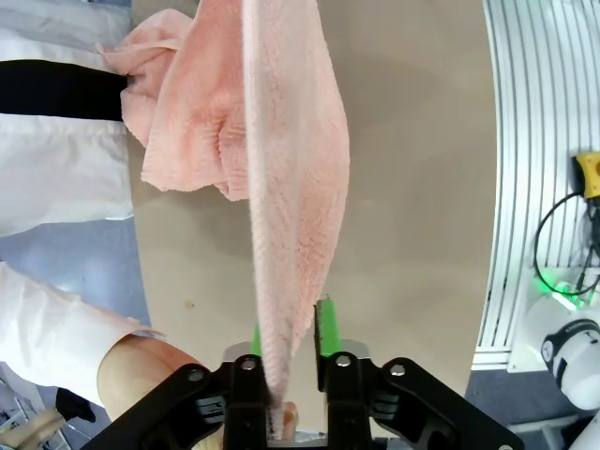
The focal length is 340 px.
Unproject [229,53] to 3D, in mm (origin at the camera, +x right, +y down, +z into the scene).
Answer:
(-94, -239, 411)

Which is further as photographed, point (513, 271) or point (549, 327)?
point (513, 271)

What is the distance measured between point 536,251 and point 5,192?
88.3 cm

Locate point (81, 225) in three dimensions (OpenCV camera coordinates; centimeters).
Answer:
(-128.3, -3.1, 172.1)

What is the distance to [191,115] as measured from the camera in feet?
1.454

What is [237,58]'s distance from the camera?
41.3cm

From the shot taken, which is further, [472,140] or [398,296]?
[398,296]

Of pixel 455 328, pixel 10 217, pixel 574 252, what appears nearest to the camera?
pixel 10 217

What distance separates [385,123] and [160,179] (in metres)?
0.340

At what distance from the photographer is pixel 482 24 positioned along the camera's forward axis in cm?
37.2

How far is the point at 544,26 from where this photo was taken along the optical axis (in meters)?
0.439

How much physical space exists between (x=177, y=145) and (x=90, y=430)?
3.062 m

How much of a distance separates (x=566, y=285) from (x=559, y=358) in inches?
6.86

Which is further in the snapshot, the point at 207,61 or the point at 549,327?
the point at 549,327

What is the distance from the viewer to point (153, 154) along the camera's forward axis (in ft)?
1.539

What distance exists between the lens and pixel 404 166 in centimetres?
44.6

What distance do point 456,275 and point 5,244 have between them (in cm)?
305.9

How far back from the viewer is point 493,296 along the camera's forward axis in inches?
22.96

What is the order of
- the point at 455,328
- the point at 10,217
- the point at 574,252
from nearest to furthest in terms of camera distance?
the point at 10,217, the point at 455,328, the point at 574,252

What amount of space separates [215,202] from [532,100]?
59.1 cm

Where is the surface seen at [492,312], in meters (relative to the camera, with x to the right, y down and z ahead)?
(0.387, 0.164, 0.590)

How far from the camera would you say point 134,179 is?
54.8 centimetres

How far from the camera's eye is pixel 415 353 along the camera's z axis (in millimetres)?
501
